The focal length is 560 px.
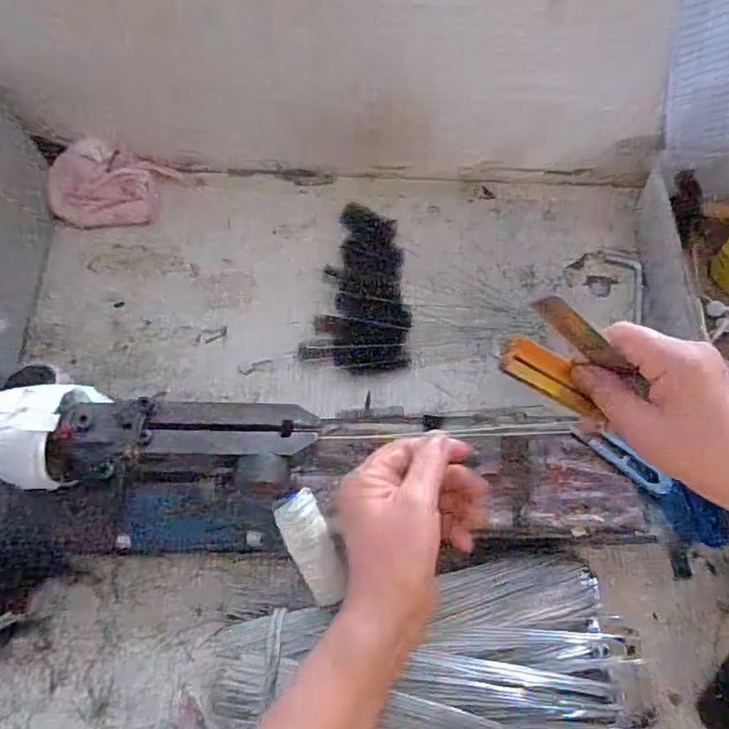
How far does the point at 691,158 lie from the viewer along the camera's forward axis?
55.6cm

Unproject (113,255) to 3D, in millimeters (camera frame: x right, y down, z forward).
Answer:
(-250, -109, 611)

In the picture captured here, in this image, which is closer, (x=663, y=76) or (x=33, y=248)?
(x=663, y=76)

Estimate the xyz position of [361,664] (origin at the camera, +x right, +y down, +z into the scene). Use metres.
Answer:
(-0.001, 0.157, 0.285)

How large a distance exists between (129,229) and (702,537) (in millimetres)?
623

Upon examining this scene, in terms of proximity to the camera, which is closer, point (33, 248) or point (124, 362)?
point (124, 362)

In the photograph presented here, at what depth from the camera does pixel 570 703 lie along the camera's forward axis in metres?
0.381

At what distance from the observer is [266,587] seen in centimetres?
44.3

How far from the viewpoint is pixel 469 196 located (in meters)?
0.626

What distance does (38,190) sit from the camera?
0.613 meters

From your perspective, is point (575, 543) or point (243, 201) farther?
point (243, 201)

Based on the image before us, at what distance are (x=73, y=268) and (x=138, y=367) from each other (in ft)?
0.451

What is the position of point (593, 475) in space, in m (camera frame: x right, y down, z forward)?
(0.188, 0.090, 0.431)

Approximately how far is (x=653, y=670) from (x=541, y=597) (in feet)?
0.349

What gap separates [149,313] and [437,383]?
0.291 metres

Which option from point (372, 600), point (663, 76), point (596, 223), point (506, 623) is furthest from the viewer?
point (596, 223)

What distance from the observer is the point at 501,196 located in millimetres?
623

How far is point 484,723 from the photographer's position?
37.2 centimetres

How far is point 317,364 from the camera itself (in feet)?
1.756

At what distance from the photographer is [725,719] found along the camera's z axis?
378 mm

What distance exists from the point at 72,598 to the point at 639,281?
58.8 cm

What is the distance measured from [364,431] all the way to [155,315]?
0.839ft

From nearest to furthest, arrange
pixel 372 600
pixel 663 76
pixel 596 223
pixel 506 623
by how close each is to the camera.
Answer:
pixel 372 600
pixel 506 623
pixel 663 76
pixel 596 223
